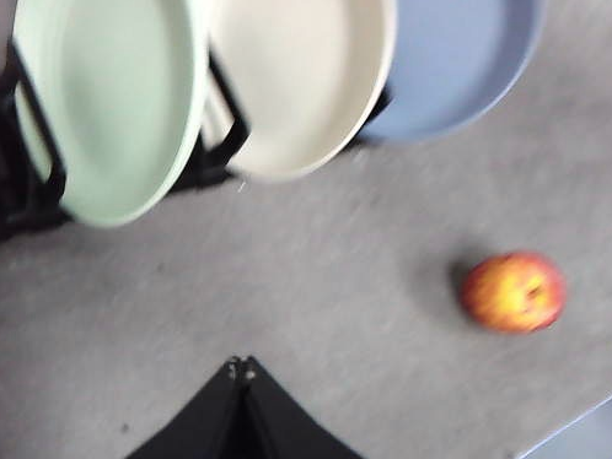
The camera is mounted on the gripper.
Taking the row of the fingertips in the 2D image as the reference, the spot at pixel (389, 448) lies below it.
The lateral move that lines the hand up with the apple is 22.0 cm right.
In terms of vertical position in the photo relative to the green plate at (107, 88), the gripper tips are further down.
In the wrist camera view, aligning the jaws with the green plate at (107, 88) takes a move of 9.1 cm left and 4.9 cm up.
